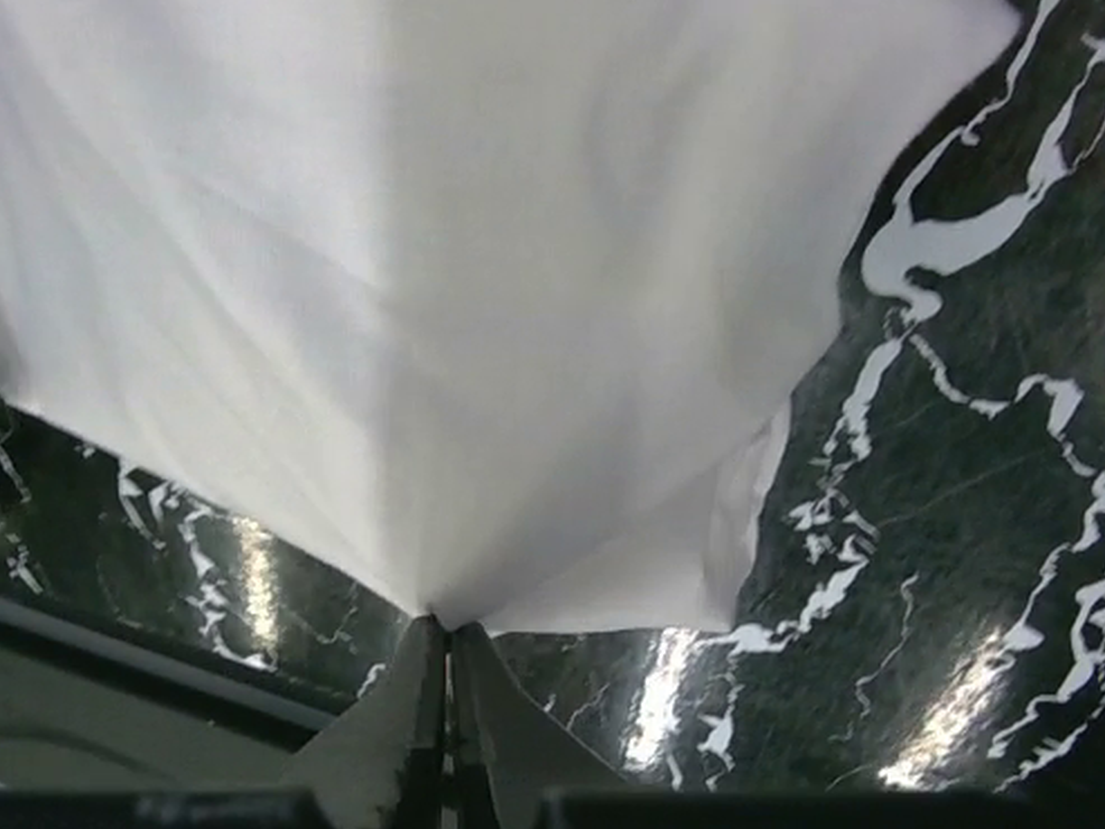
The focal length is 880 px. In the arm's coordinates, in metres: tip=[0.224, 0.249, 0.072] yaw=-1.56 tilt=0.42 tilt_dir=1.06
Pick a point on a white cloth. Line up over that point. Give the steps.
White cloth: pixel (440, 269)
Where the gripper would land: (521, 500)
Gap right in the picture ~ -0.020 m
Gap up in the picture ~ 0.043 m
Picture right, in the arm's axes = (cos(yaw), sin(yaw)) = (cos(-1.56), sin(-1.56)) = (0.011, -1.000)
Picture up, in the arm's axes = (-sin(yaw), cos(yaw)) = (1.000, 0.011)
Move = gap right * picture right + gap up * picture up = -0.020 * (0.011, -1.000) + 0.043 * (1.000, 0.011) = (0.043, 0.020) m
Goal = tip + move = (0.224, 0.249) + (0.043, 0.020) = (0.267, 0.269) m
Length of the move = sqrt(0.043**2 + 0.020**2) = 0.047 m
Lined up before moving (within 0.02 m)? 0.047 >= 0.02, so no
